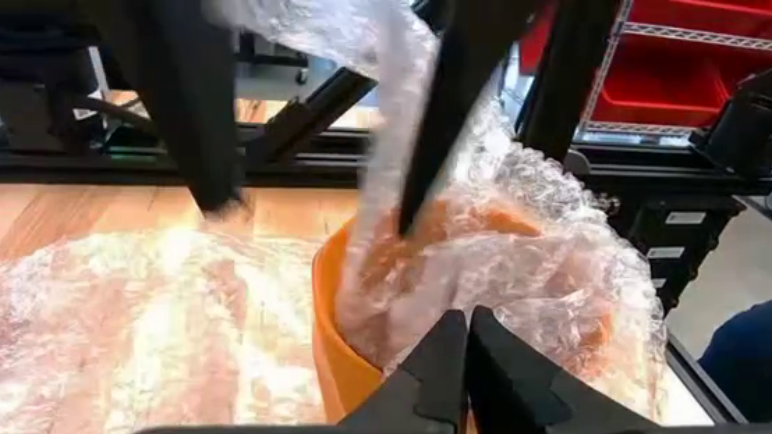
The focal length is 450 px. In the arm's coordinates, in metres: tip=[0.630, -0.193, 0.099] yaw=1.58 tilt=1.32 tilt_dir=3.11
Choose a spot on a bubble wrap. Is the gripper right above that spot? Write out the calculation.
Bubble wrap: pixel (147, 326)
Going straight down, the gripper lands: below the image
Offset right in the image ≈ -0.134 m
Offset up in the image ≈ 0.079 m
Image right, in the arm's axes = (cos(yaw), sin(yaw)) = (cos(1.58), sin(1.58)) = (-0.009, 1.000)
Image up, in the arm's axes = (-sin(yaw), cos(yaw)) = (-1.000, -0.009)
Move = offset right · image right + offset up · image up = -0.134 · (-0.009, 1.000) + 0.079 · (-1.000, -0.009) = (-0.078, -0.135) m
Goal = tip + move = (0.630, -0.193) + (-0.078, -0.135) = (0.552, -0.328) m
Length of the move = √((-0.078)² + (-0.135)²) = 0.156 m
Lined up (within 0.02 m)? 0.156 ≥ 0.02, so no
